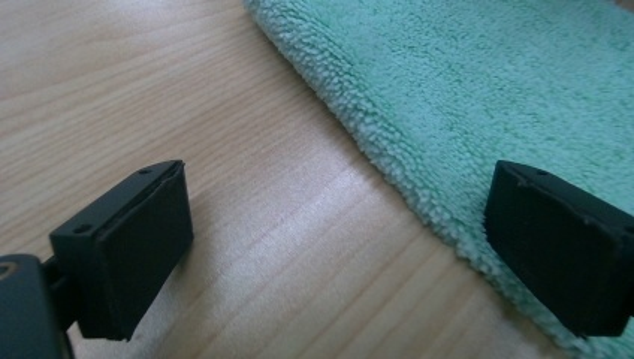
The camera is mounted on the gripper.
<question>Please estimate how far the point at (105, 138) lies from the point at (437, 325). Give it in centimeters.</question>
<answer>12.1 centimeters or so.</answer>
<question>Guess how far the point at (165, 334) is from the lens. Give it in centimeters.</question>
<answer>Close to 8.7 centimeters.</answer>
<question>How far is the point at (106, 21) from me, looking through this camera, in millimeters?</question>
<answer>About 131 millimeters from the camera.</answer>
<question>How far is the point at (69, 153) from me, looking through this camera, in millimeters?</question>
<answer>Depth: 107 millimeters.</answer>
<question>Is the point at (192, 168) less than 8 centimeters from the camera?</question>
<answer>nope</answer>
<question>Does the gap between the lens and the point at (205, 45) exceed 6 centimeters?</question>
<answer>yep</answer>
